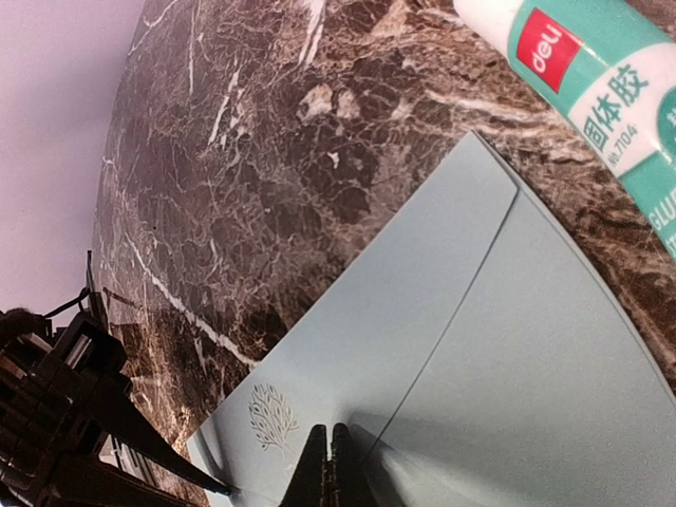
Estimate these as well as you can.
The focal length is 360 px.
[request] Pixel (368, 202) is how far from the camera (centimetres)?
[reply] 9.3 cm.
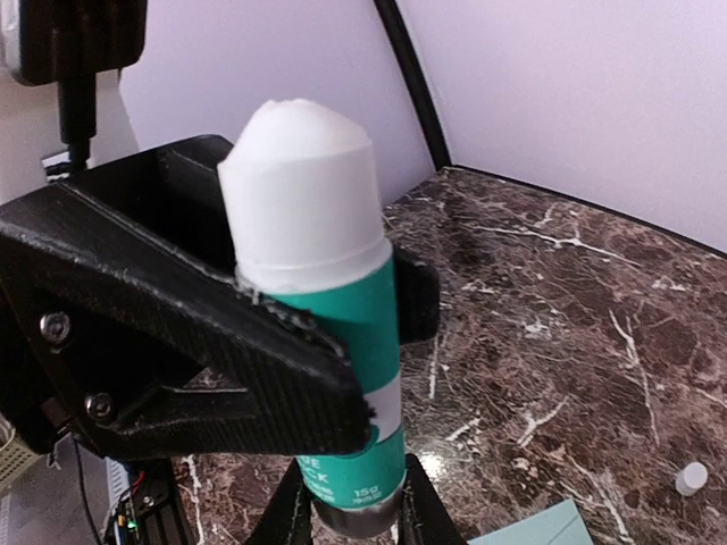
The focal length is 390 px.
[request] Pixel (166, 481) is how far from the camera (centimetres)?
[reply] 42.0 cm.
